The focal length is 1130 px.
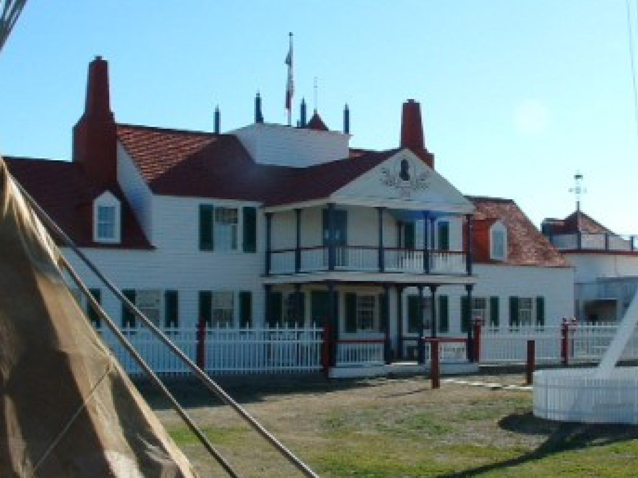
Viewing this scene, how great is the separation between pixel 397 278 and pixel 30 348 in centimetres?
2616

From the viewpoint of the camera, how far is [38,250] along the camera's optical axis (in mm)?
8511

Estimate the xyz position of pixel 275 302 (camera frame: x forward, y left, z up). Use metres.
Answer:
(35.64, 1.38, -1.99)

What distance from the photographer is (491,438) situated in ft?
56.6

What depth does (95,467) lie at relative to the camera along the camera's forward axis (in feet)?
25.4

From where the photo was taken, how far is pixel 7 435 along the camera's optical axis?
7528mm

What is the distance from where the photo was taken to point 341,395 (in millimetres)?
25772

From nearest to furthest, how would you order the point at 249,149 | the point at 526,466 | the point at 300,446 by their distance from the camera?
the point at 526,466
the point at 300,446
the point at 249,149

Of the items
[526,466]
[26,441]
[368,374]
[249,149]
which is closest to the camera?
[26,441]

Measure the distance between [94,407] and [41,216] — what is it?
8.26 ft

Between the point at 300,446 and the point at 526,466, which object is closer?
the point at 526,466

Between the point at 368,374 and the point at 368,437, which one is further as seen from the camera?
the point at 368,374

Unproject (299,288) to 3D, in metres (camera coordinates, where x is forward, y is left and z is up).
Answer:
(34.53, 0.59, -1.52)

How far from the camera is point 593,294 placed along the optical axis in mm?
52078

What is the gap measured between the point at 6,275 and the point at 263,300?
27.2 meters

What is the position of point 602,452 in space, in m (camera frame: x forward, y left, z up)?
(15.49, -3.90, -2.94)

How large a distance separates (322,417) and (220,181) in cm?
1512

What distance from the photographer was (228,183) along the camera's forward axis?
35.1 m

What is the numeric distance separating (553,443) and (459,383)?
1110 cm

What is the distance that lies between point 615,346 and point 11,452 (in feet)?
43.2

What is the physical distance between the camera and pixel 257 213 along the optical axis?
35.0m

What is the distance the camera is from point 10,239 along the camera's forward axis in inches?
329

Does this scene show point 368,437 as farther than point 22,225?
Yes
